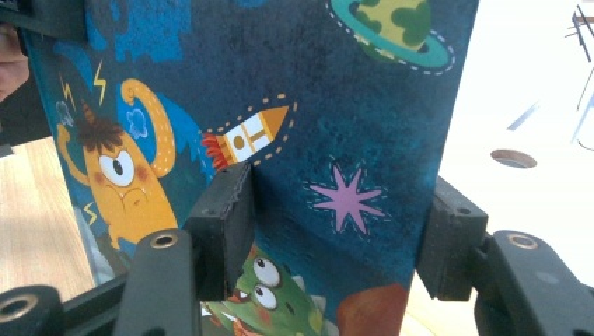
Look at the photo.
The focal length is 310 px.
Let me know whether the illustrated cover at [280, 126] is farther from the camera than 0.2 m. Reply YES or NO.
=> NO
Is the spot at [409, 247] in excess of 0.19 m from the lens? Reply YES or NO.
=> NO
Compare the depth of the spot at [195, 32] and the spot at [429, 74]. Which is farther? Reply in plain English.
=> For the spot at [195, 32] versus the spot at [429, 74], the deeper object is the spot at [195, 32].
